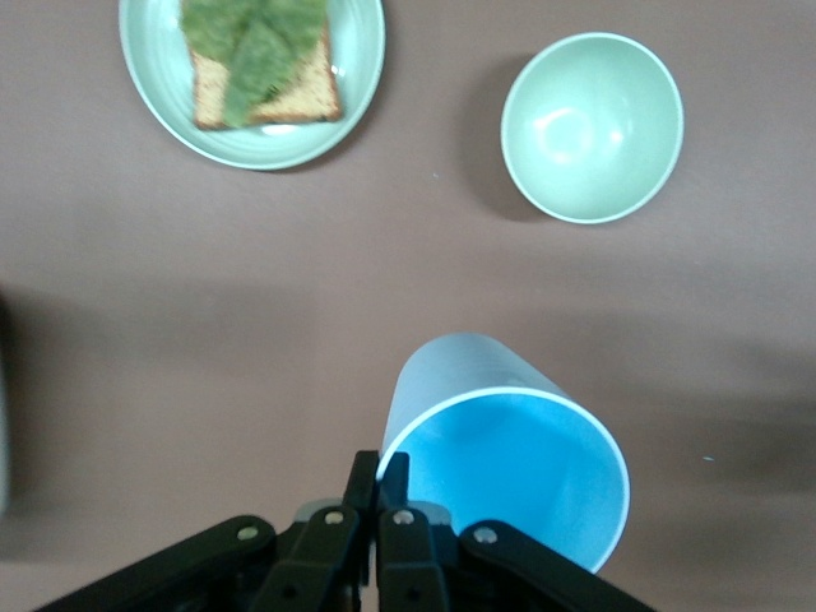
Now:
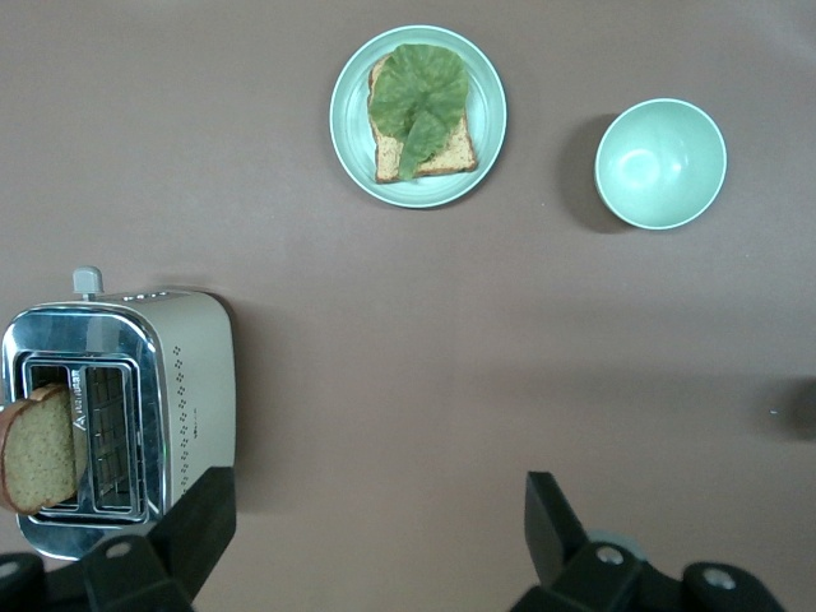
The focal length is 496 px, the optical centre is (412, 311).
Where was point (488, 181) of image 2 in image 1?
[361, 138]
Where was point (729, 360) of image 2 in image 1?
[663, 394]
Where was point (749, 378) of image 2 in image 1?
[684, 416]
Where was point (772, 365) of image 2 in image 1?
[713, 402]
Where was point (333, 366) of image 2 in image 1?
[146, 379]
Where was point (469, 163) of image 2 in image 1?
[329, 110]
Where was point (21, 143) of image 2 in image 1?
out of view
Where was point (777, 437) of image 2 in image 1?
[709, 489]
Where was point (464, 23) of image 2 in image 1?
out of view
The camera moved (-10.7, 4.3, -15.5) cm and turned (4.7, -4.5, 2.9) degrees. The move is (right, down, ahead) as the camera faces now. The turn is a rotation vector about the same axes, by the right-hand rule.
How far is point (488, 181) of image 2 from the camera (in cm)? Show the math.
In image 1: (361, 138)
Lens distortion: small
With the camera's turn undone = (361, 138) rotated by (-4.7, 4.5, -2.9) degrees = (393, 185)
Disparity in x = 393 - 488 = -95 px
Pixels from centre = 393 - 412 = -19 px
Depth = (focal length * move right - pixels from centre * move ahead) / disparity = (496 * (-10.7) - (-19) * (-15.5)) / (-95) = (-5307.2 - 294.5) / (-95) = -5601.7 / (-95) = 59.0 cm
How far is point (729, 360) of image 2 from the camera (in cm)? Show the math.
In image 1: (663, 394)
Lens distortion: small
With the camera's turn undone = (663, 394) rotated by (-4.7, 4.5, -2.9) degrees = (724, 427)
Disparity in y = 427 - 360 = 67 px
Pixels from centre = 427 - 311 = 116 px
Depth = (focal length * move down - pixels from centre * move ahead) / disparity = (496 * 4.3 - 116 * (-15.5)) / 67 = (2132.8 - (-1798)) / 67 = 3930.8 / 67 = 58.7 cm
